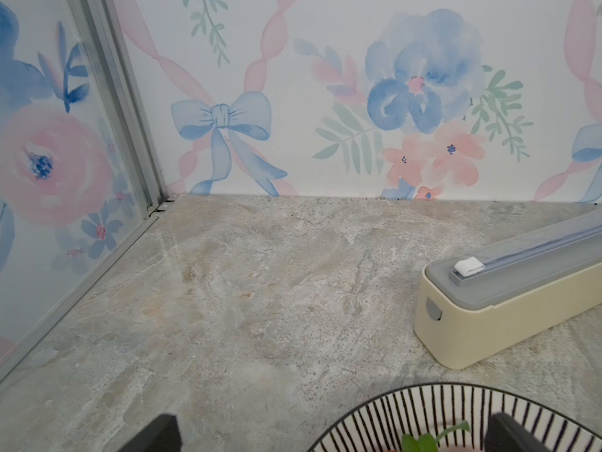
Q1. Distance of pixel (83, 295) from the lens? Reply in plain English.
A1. Measured from the camera, pixel (83, 295) is 32.8 cm away.

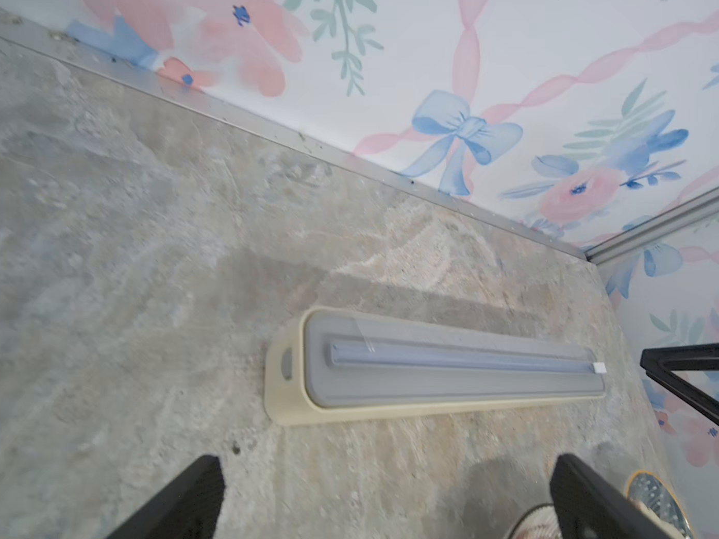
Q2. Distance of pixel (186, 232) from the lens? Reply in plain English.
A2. Measured from the camera, pixel (186, 232) is 23.4 cm away.

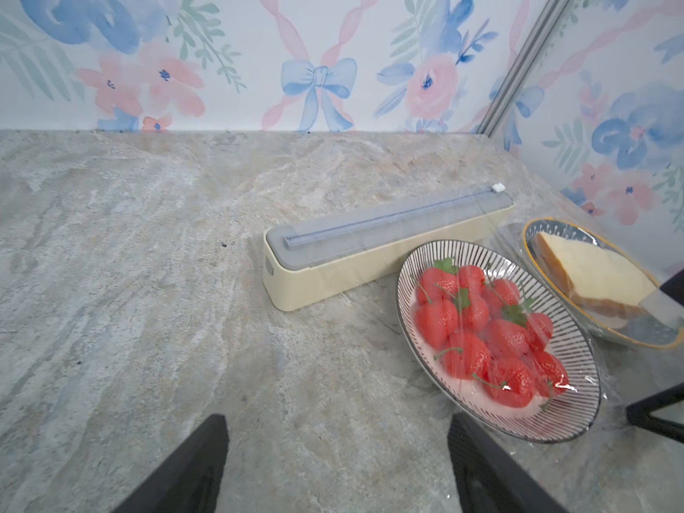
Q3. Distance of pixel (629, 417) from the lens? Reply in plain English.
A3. Measured from the camera, pixel (629, 417) is 28.6 cm away.

